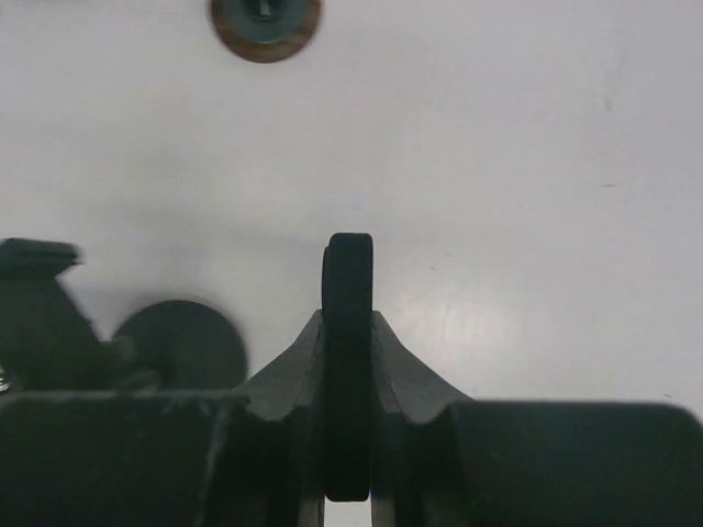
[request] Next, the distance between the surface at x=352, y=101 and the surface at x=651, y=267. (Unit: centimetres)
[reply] approximately 27.9 centimetres
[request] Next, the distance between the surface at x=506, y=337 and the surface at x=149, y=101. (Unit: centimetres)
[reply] approximately 34.9 centimetres
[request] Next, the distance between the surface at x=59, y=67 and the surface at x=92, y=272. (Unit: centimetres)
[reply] approximately 17.4 centimetres
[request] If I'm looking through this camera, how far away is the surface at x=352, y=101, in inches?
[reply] approximately 13.8 inches
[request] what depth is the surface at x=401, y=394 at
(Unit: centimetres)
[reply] approximately 7.7 centimetres
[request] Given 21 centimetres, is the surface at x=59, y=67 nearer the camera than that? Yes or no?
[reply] no
